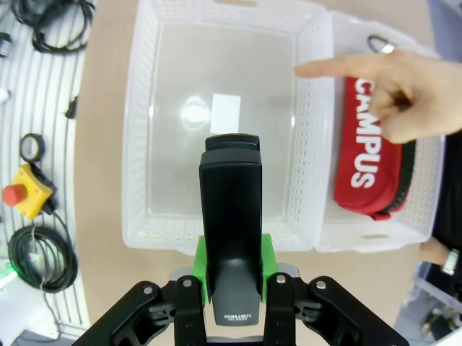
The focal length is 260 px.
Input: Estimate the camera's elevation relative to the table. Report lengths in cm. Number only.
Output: 33.4
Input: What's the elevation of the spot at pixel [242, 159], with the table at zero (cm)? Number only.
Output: 23.0
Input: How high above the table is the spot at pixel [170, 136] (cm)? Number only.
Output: 0.0
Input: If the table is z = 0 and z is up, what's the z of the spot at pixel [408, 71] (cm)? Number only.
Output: 19.1
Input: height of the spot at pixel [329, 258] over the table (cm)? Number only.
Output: 0.0
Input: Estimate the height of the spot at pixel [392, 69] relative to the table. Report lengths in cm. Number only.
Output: 17.9
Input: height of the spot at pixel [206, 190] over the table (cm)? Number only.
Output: 22.8
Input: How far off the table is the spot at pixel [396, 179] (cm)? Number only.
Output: 10.2
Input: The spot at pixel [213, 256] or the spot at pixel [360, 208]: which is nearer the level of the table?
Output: spot at pixel [360, 208]
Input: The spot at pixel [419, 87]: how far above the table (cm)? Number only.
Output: 19.6
